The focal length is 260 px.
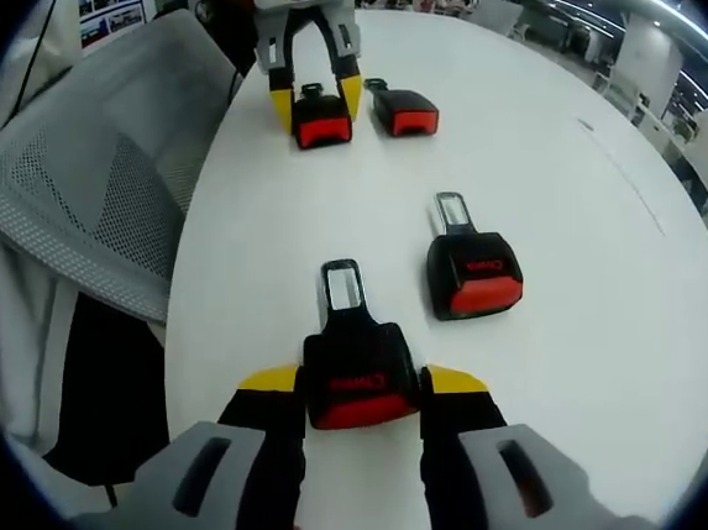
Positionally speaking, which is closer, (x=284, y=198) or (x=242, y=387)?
(x=242, y=387)

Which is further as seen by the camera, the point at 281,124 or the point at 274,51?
the point at 281,124

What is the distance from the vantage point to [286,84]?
19.2cm

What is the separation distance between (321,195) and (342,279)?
81 millimetres

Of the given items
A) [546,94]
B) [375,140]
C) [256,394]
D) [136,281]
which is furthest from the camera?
[546,94]

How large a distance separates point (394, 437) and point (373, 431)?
0.038 feet

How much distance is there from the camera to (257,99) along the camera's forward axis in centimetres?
29.9

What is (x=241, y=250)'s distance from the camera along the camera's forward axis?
0.171 m

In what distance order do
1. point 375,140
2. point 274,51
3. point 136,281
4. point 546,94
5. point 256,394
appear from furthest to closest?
point 546,94
point 375,140
point 274,51
point 136,281
point 256,394

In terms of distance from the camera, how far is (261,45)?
0.162 metres

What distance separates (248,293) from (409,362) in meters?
0.104

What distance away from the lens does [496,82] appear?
340 millimetres

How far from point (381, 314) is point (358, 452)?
0.079 metres

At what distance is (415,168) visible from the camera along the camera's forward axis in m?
0.217

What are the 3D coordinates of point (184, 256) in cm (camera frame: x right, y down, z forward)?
(-12.7, -0.6, 16.8)

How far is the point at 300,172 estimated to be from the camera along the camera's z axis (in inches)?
8.37

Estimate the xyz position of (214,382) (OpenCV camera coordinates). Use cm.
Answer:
(-8.0, 6.8, 12.5)

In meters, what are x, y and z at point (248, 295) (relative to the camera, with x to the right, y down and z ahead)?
(-0.065, 0.019, 0.154)

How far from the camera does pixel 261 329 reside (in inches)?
5.63

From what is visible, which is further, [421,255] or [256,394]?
[421,255]

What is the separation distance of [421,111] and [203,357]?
26.0 cm

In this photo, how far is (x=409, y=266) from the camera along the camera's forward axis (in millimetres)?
166

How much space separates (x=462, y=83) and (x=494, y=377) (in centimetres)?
42.0
